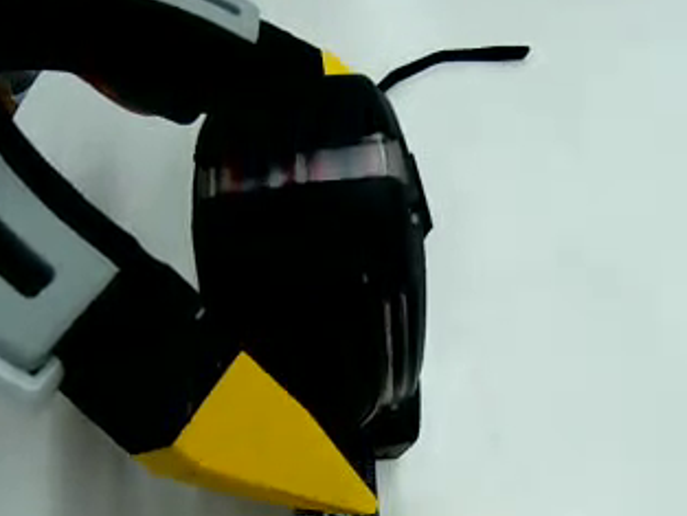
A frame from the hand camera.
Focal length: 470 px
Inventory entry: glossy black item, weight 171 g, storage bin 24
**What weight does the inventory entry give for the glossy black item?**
171 g

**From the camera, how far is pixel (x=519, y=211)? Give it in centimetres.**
roughly 17.8 centimetres

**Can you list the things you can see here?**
A black and grey gripper with yellow parts, a glossy black rounded object, and a plain pale surface.

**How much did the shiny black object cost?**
I can't tell its price from the photo.

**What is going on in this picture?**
A gripper with black, grey and yellow parts reaches in from the left around a shiny black object with rounded corners, against a pale, plain background.

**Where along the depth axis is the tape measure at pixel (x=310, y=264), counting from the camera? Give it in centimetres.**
roughly 7.9 centimetres

